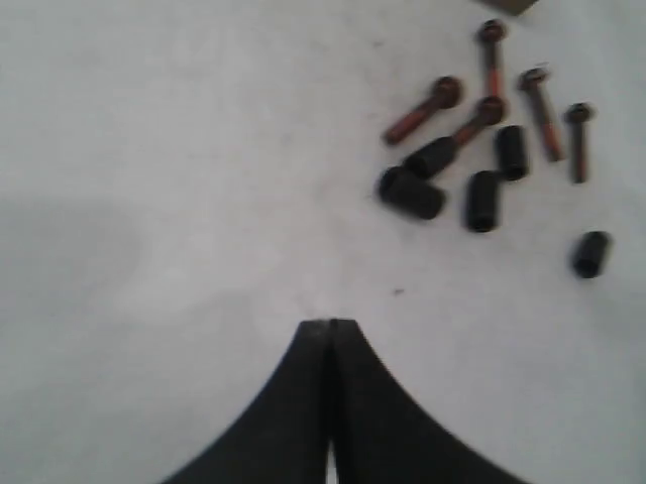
quick q: the spot at (247, 58) under 0.6 meters from the cam?
(A) Yes (B) No
-> A
Give me the range from the camera to the spot at (144, 216).
(A) 0.184 meters (B) 0.343 meters
-> A
Work out how far the spot at (80, 306) is from the camera's viewpoint.
(A) 0.096 meters (B) 0.159 meters
-> B
Of the two, the spot at (229, 62) and the spot at (25, 435), which one is farther back?
(A) the spot at (229, 62) (B) the spot at (25, 435)
-> A
